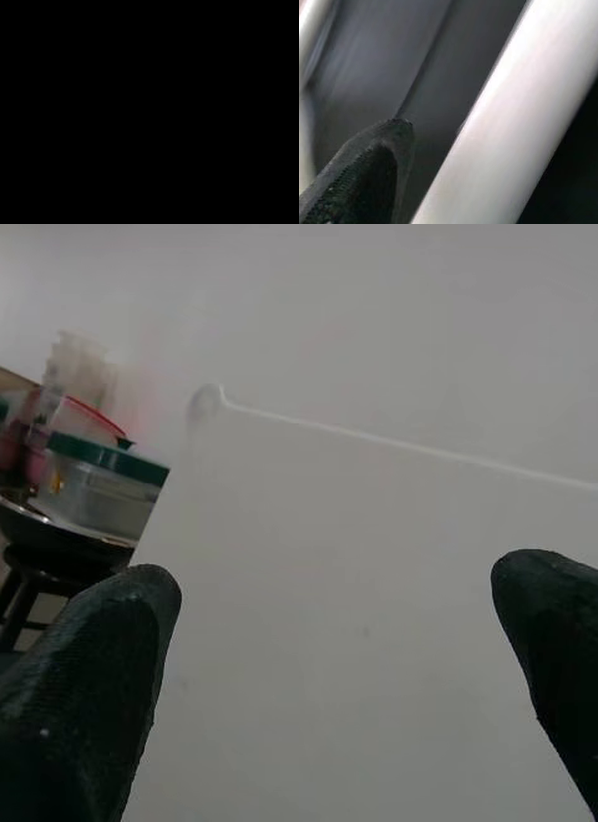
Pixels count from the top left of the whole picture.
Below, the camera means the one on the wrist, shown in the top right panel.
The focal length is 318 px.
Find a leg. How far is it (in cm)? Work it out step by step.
Position in the image: (548, 80)
Edge pixels: (496, 63), (577, 108)
Span in pixels = √((577 − 496)² + (108 − 63)²) = 93 px
Actual span ≈ 3.1 cm
Distance = focal length × actual span / span in pixels = 318 × 3.1 / 93 = 10.6 cm
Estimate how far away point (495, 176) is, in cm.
10.0
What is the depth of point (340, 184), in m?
0.064
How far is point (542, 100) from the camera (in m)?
0.100
